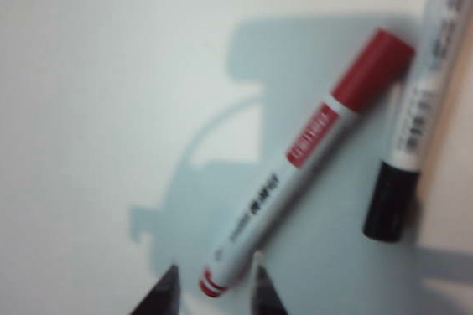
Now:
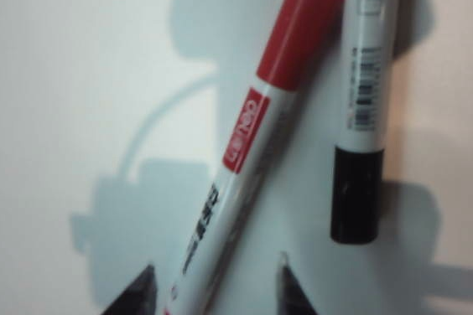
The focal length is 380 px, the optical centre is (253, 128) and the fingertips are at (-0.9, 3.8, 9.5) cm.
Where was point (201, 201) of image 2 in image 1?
[256, 186]
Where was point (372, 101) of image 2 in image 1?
[422, 132]
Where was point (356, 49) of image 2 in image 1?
[417, 91]
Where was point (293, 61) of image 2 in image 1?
[364, 90]
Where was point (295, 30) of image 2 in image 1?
[371, 68]
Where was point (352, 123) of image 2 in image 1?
[401, 145]
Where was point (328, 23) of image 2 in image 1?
[398, 67]
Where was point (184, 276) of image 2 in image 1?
[231, 243]
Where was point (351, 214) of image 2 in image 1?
[384, 217]
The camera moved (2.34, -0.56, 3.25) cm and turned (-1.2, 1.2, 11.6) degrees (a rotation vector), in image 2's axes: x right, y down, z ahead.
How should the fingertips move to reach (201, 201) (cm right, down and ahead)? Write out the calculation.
In image 1: (256, 186)
Lens distortion: small
Corrected for the turn = (256, 186) rotated by (1.2, -1.2, -11.6) degrees = (259, 177)
Shift in x = 259 − 201 = 58 px
Pixels from centre = 259 − 253 = 6 px
Depth = (focal length × move right − pixels from centre × move ahead) / shift = (380 × 2.34 − 6 × 3.25) / 58 = (889.2 − 19.5) / 58 = 869.7 / 58 = 15.0 cm
Right of the camera = (x − centre x) × depth / focal length = (201 − 253) × 15.0 / 380 = -2.1 cm
Down from the camera = (y − centre y) × depth / focal length = (201 − 128) × 15.0 / 380 = 2.9 cm
Offset = (right, down, depth) − fingertips = (-2.1, 2.9, 15.0) − (-0.9, 3.8, 9.5) = (-1.2, -0.9, 5.5) cm
Between the fingers? no
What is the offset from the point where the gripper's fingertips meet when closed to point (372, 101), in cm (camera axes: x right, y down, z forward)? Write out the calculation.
In image 1: (422, 132)
Lens distortion: small
Corrected for the turn = (422, 132) rotated by (1.2, -1.2, -11.6) degrees = (409, 91)
Shift in x = 409 − 372 = 37 px
Pixels from centre = 409 − 253 = 156 px
Depth = (focal length × move right − pixels from centre × move ahead) / shift = (380 × 2.34 − 156 × 3.25) / 37 = (889.2 − 507) / 37 = 382.2 / 37 = 10.3 cm
Right of the camera = (x − centre x) × depth / focal length = (372 − 253) × 10.3 / 380 = 3.2 cm
Down from the camera = (y − centre y) × depth / focal length = (101 − 128) × 10.3 / 380 = -0.7 cm
Offset = (right, down, depth) − fingertips = (3.2, -0.7, 10.3) − (-0.9, 3.8, 9.5) = (4.1, -4.5, 0.8) cm
Between the fingers? no
